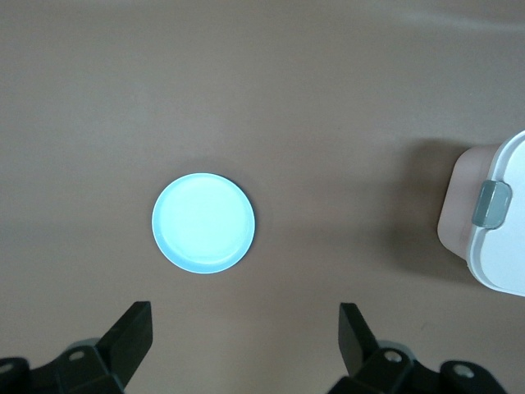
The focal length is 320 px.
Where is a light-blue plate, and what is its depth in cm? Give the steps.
Position in the image: (203, 219)
Endpoints: (152, 223), (254, 223)
Span in pixels = 254 - 152 = 102 px
True span ≈ 18.7 cm
Depth = focal length × true span / span in pixels = 320 × 18.7 / 102 = 58.7 cm
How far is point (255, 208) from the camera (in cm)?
59.0
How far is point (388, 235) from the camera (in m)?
0.597
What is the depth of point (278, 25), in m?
0.544
